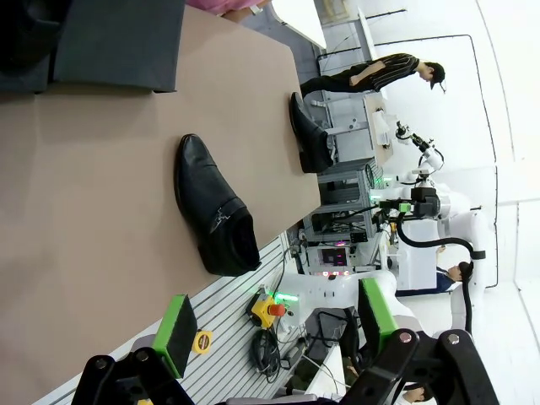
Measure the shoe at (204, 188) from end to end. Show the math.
Real size: about 27.0 cm
Endpoints: (182, 138), (242, 274)
Size in pixels = sqrt((242 - 182)^2 + (274 - 138)^2) = 149 px
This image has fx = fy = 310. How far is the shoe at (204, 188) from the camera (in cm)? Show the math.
Distance from the camera = focal length * real size / size in pixels = 310 * 27.0 / 149 = 56.2 cm
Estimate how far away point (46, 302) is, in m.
0.303
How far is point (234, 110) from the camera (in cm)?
69.7
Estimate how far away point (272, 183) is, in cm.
82.6
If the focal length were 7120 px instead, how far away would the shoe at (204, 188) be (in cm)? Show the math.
Distance from the camera = focal length * real size / size in pixels = 7120 * 27.0 / 149 = 1290.2 cm
